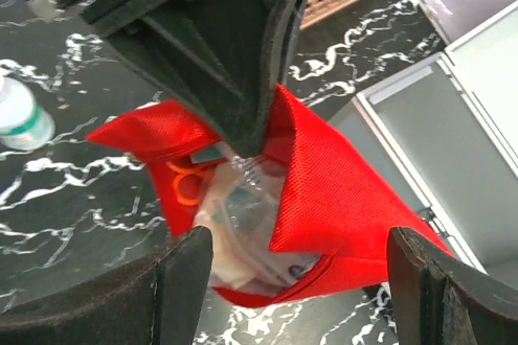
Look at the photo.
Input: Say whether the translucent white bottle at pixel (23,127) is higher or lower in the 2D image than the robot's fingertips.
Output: Higher
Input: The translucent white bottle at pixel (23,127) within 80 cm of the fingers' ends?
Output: Yes
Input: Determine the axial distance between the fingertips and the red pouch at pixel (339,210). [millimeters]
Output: 19 mm
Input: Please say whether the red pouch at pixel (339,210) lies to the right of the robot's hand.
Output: Yes
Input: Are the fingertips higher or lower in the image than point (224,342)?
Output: Higher
